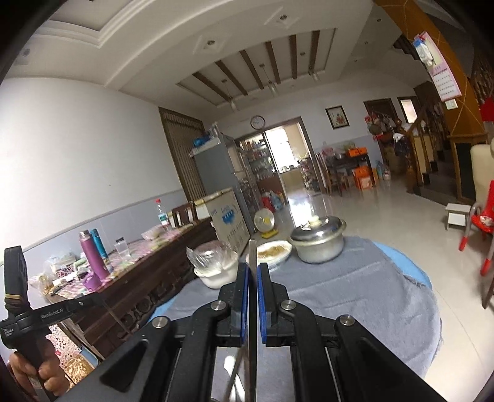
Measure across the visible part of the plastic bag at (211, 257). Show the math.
True size ≈ 17.1 cm
Edges: (192, 263), (235, 252)
Apparent size = √((235 - 192)² + (263 - 252)²) = 44 px
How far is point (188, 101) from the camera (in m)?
2.949
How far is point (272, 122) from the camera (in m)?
4.399
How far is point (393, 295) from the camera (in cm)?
32.7
